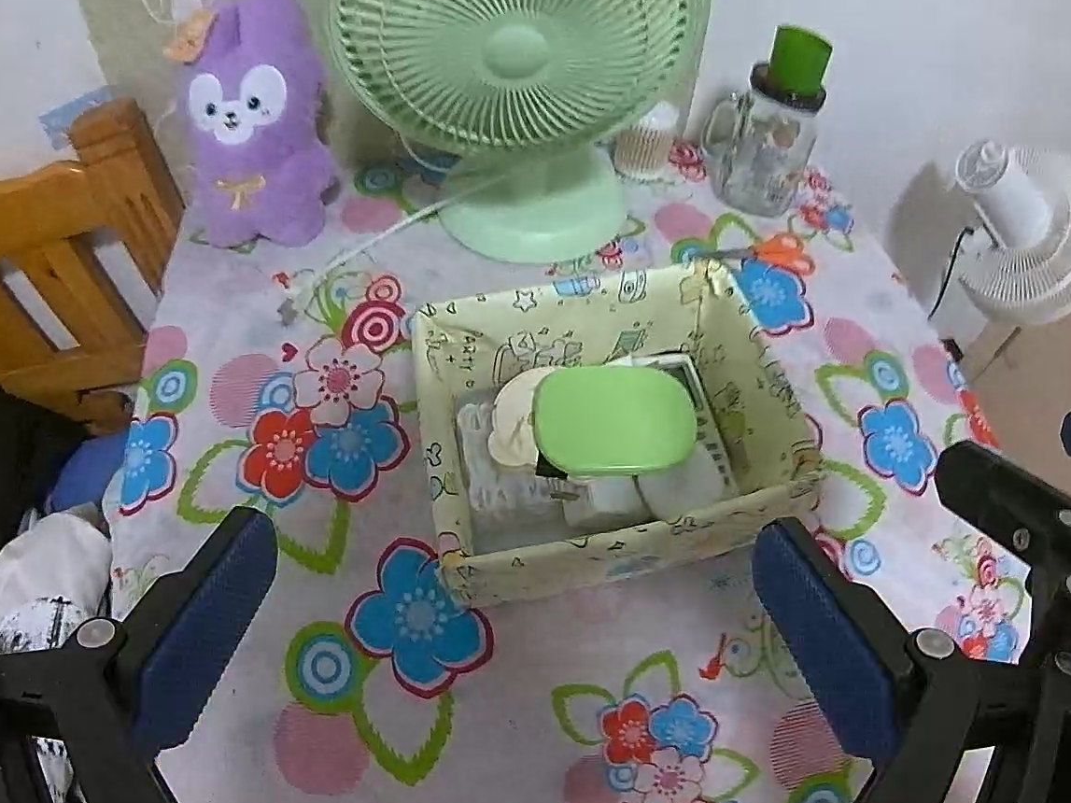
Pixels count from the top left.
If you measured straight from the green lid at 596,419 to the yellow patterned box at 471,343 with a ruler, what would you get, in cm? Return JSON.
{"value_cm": 8.8}
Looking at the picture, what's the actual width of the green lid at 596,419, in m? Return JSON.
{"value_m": 0.093}
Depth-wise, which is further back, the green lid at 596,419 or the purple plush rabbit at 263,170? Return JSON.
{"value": "purple plush rabbit"}
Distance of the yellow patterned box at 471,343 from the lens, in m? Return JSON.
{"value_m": 0.345}
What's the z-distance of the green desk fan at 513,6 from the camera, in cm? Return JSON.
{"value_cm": 26.1}
